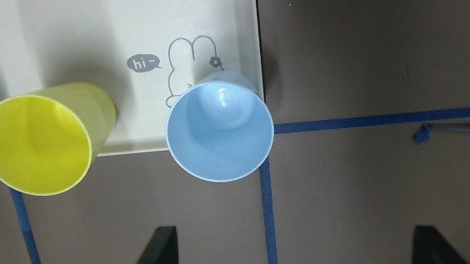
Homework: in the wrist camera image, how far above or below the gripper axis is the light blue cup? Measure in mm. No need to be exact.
11 millimetres up
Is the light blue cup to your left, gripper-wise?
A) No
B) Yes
B) Yes
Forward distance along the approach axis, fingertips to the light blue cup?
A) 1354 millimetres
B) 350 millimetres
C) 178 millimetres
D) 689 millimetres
C) 178 millimetres
